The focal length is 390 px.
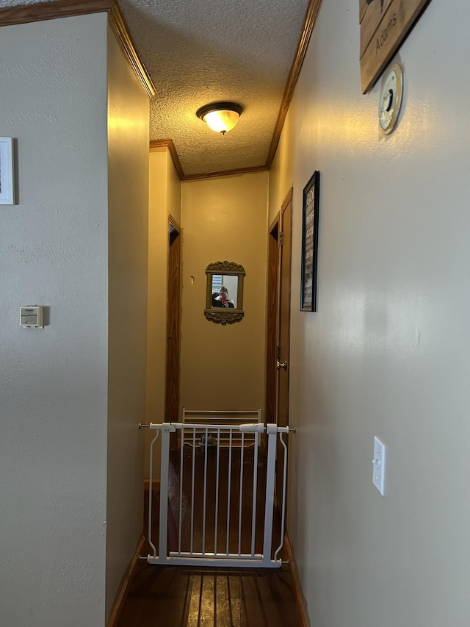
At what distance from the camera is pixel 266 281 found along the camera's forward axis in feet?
12.8

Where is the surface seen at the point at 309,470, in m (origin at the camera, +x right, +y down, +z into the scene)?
(0.33, 0.69, 1.72)

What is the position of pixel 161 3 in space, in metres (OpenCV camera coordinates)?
(-0.30, -1.26, 1.60)

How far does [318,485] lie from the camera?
5.02 ft

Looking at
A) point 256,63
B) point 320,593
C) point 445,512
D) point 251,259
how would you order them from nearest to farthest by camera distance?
point 445,512, point 320,593, point 256,63, point 251,259

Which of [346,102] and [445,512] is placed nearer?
[445,512]

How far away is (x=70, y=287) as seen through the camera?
161cm

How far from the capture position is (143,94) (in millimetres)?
2154

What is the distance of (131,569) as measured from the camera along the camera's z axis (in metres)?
2.01

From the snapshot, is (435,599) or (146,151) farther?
(146,151)

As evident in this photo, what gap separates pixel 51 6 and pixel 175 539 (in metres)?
2.71

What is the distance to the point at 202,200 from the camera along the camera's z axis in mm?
3930

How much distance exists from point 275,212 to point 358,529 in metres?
2.75

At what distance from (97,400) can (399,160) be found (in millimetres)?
1395

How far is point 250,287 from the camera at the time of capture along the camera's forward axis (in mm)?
3971

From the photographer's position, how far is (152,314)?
10.3ft

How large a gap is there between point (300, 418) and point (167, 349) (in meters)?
1.76

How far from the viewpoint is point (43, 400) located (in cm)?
164

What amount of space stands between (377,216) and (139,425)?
5.62 feet

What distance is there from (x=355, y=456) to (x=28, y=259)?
4.71 ft

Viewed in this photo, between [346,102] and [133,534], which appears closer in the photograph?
[346,102]

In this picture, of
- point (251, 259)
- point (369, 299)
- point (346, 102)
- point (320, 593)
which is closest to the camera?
point (369, 299)

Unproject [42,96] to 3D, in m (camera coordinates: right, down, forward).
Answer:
(-0.78, -0.87, 1.58)
